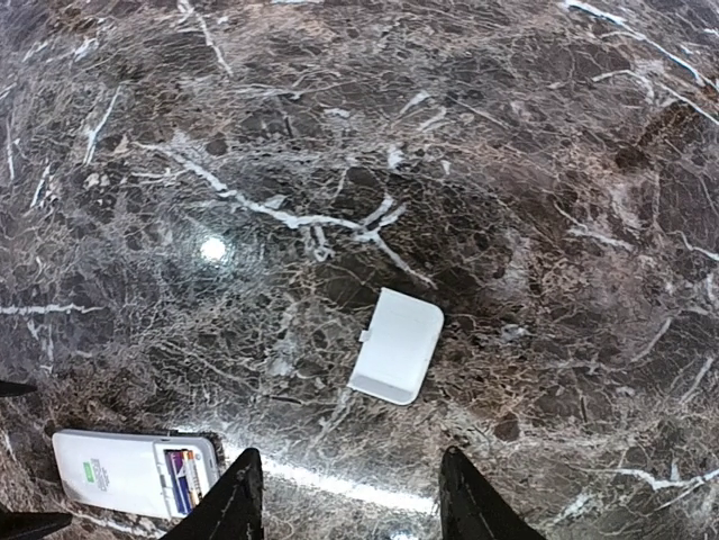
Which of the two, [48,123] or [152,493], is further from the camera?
[48,123]

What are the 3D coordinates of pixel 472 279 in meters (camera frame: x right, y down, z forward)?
(0.068, 0.005, 0.206)

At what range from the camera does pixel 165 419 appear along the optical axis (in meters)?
0.22

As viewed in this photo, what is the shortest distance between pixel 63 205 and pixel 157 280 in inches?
4.77

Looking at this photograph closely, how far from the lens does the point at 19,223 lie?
25.1cm

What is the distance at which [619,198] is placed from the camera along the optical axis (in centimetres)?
20.0

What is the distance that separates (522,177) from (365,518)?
0.22m

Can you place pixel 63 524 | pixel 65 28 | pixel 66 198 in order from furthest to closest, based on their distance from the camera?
pixel 65 28 → pixel 66 198 → pixel 63 524

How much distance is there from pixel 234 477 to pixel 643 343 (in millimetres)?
237

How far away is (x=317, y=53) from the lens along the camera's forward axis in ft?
0.77

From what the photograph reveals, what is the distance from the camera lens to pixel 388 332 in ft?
0.66

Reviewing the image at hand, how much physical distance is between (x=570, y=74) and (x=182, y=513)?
1.267ft

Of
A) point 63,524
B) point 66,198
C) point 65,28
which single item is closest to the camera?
point 63,524

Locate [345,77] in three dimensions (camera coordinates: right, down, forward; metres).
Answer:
(-0.002, -0.126, 0.229)

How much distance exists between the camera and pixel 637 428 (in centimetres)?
18.2

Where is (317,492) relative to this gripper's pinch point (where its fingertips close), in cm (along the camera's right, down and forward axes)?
(-1.9, 7.8, 10.7)

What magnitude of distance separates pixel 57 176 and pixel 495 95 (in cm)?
33.9

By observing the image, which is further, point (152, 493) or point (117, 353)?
point (117, 353)

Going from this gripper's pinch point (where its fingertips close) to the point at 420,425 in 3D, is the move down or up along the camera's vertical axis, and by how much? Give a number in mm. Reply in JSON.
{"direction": "down", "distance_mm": 34}

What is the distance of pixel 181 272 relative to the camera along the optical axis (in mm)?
225

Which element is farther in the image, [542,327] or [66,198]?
[66,198]

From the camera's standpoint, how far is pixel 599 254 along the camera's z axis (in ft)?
0.65

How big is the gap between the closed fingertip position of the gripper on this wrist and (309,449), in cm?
12.4

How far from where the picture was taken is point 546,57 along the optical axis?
0.22 metres

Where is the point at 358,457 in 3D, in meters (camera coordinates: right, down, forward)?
(0.006, 0.105, 0.200)

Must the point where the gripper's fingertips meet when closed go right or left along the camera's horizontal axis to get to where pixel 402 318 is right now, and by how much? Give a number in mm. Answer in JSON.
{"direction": "right", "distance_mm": 28}

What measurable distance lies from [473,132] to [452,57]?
0.06 m
